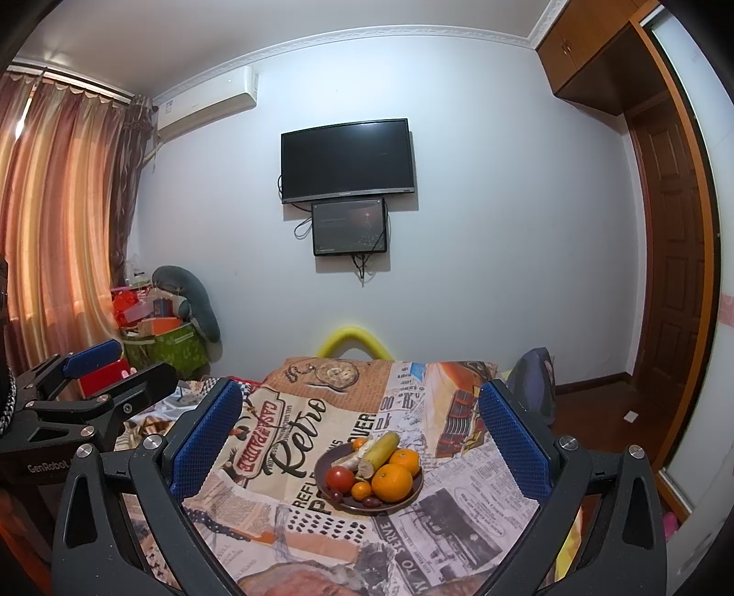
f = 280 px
**Guess how far the yellow-green banana seen at [379, 450] is from the lens.
(A) 0.22 m
(B) 0.43 m**
(B)

**Distance between the yellow-green banana seen at [379, 450] and point [542, 114] please
(A) 1.99 m
(B) 2.91 m**
(A)

**Let me know the depth of point [323, 197].
(A) 1.03 m
(B) 1.44 m**
(B)

**Tell me which of point [508, 194] and point [221, 257] sits nearer to the lens.
(A) point [508, 194]
(B) point [221, 257]**
(A)

**What is the depth value of point [316, 337]?
(A) 0.50 m
(B) 1.65 m
(C) 0.90 m**
(B)

**How far is point [316, 337] away from point [167, 110]?
(A) 4.25 m
(B) 2.03 m**
(B)

**how far between point [221, 257] and point [323, 197]
(A) 0.47 m
(B) 1.26 m
(C) 0.77 m
(D) 2.07 m**
(C)

